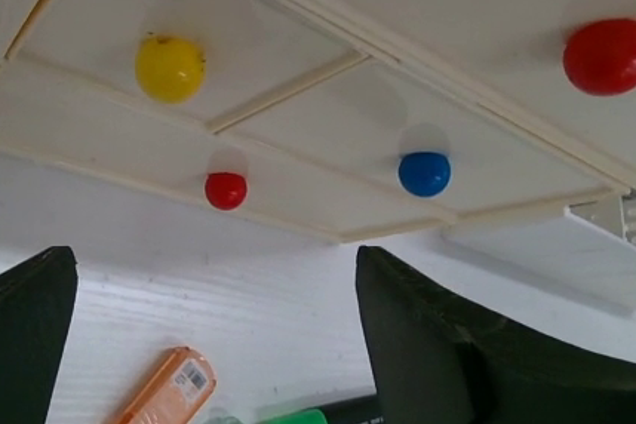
- If the wrist turned the camera away from the orange case @ x=178, y=387, would it be turning left or right?
- Right.
- If a pan meant to centre the orange case @ x=178, y=387 went the right way but far too far, which edge of the view would the orange case @ x=178, y=387 drift toward, right or left?
- Right.
